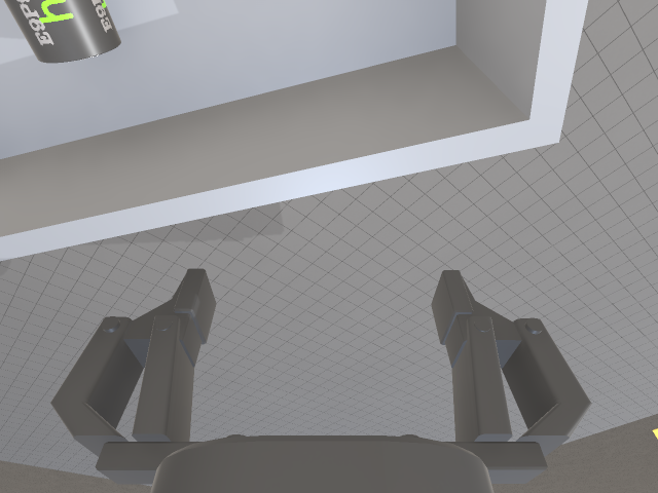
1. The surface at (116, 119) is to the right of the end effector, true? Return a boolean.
False
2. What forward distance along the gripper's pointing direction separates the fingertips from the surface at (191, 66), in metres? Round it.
Approx. 0.04 m.
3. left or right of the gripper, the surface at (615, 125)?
Right.
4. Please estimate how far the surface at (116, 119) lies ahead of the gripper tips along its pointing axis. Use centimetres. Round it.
Approx. 4 cm.
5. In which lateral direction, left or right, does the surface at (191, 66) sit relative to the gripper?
Left.
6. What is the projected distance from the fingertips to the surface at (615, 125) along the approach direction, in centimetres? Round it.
Approx. 5 cm.
